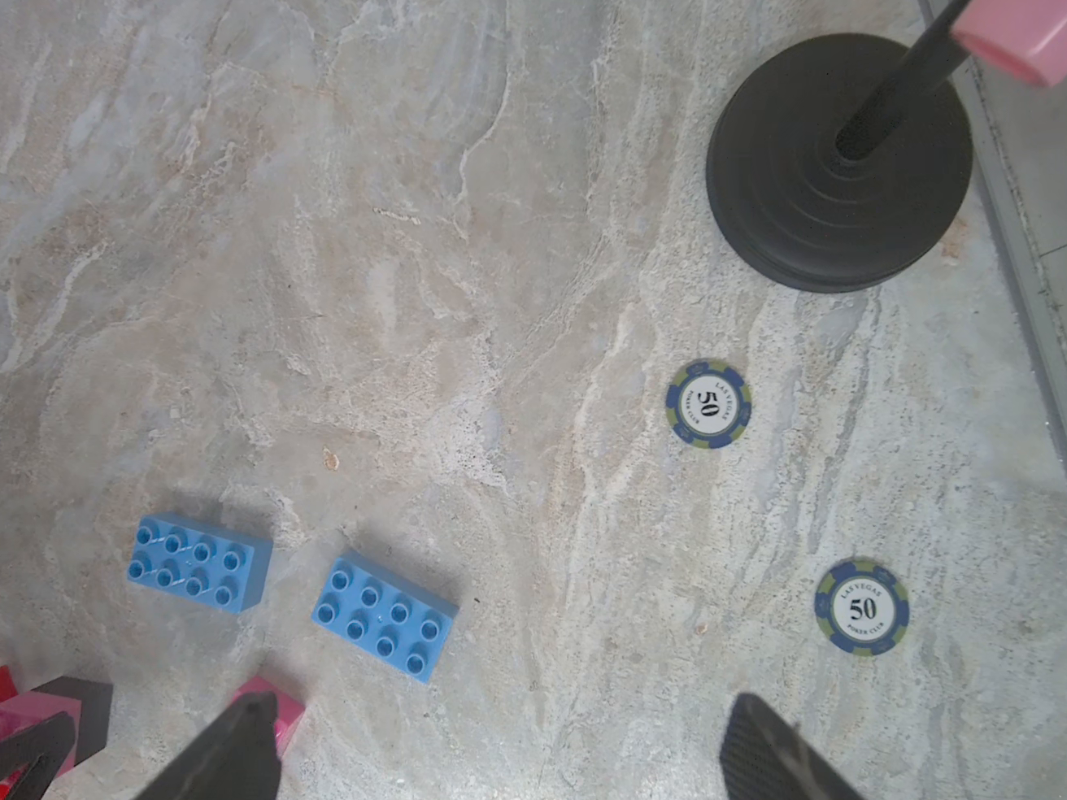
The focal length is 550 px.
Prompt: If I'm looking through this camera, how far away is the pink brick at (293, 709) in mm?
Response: 280 millimetres

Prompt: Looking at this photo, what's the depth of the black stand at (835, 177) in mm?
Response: 251 millimetres

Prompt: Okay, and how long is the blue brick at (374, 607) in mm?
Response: 63 millimetres

